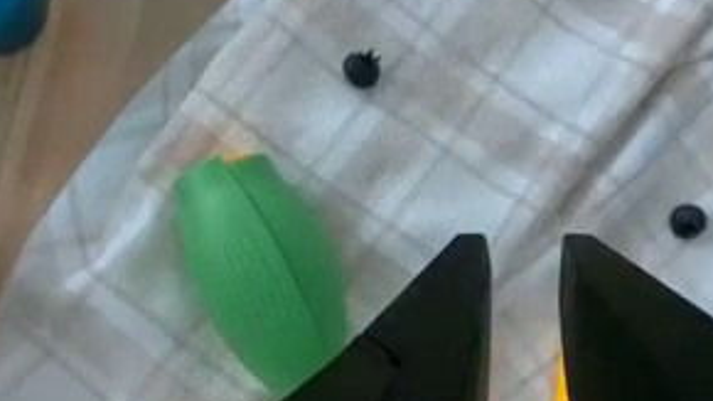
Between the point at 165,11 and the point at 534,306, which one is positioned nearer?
the point at 534,306

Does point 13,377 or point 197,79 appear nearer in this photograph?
point 13,377

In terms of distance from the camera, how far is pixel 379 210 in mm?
308

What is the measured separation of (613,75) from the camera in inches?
12.82

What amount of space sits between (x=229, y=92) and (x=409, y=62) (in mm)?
72

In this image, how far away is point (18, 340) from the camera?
0.305m

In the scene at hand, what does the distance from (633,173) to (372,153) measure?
0.372 feet

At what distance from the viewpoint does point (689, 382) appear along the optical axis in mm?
64

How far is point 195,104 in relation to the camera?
0.306 meters

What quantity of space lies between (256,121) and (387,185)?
0.055 meters

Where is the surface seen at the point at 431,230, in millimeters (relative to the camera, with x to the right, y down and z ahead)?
(30, 11, 308)

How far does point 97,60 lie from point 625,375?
0.994 ft

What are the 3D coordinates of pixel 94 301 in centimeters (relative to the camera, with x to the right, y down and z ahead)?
(-9.0, 3.4, 29.5)

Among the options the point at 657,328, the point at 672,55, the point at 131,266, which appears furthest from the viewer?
the point at 672,55

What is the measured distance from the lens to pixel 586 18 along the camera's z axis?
33.3cm

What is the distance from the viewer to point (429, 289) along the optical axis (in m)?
0.087

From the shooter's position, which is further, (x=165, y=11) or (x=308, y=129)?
(x=165, y=11)

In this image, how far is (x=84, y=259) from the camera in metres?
0.306

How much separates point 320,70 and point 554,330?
0.137 meters

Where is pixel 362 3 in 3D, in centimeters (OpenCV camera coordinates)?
(0.3, -8.0, 32.1)

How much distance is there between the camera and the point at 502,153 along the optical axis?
319 mm

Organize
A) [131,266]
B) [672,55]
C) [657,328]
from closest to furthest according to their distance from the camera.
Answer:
1. [657,328]
2. [131,266]
3. [672,55]

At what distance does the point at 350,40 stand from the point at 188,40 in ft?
0.220
